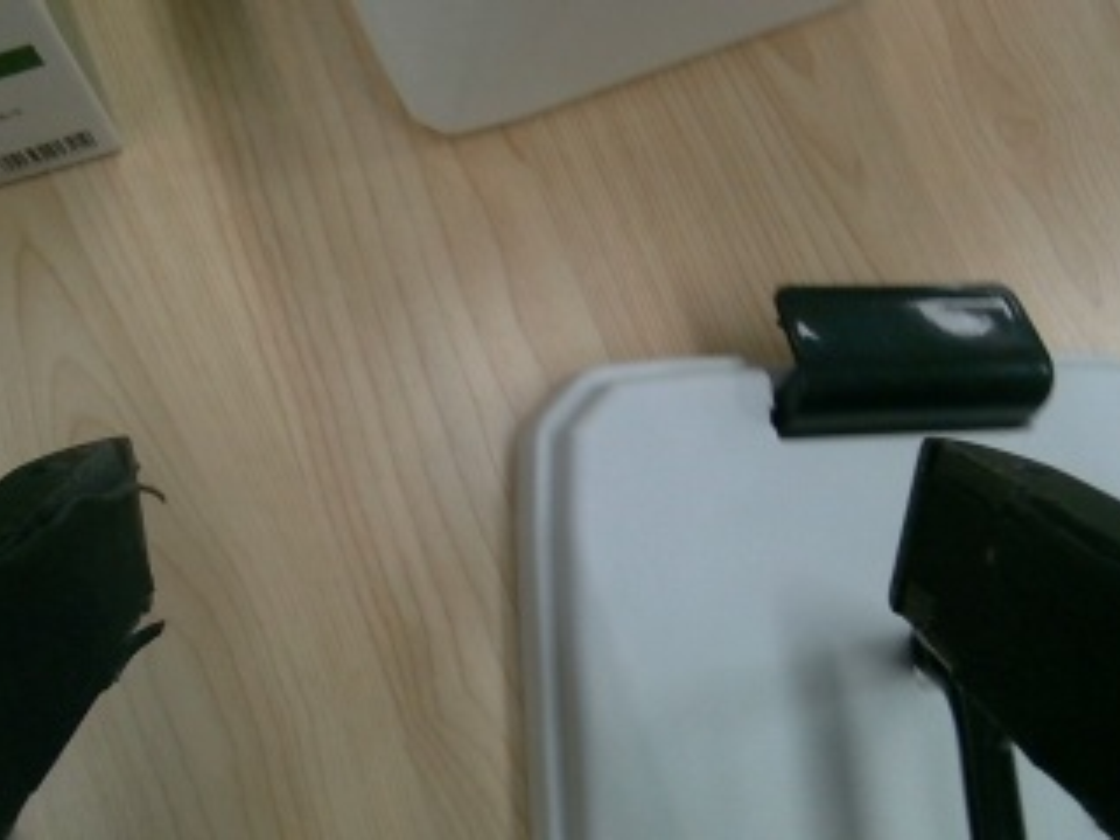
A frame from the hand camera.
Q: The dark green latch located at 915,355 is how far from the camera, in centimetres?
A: 18.2 cm
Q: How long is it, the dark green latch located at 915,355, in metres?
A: 0.063 m
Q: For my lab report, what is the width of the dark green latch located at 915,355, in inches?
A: 1.4 in
